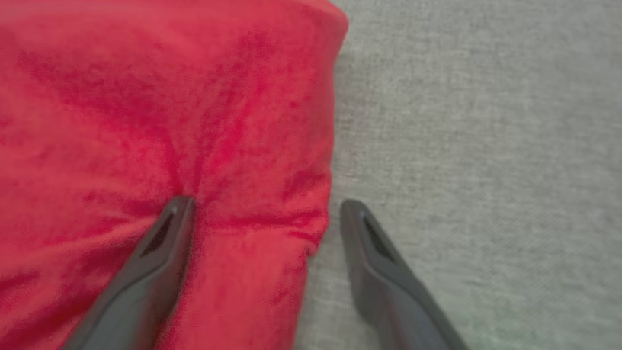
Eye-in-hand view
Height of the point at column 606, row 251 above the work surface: 0 mm
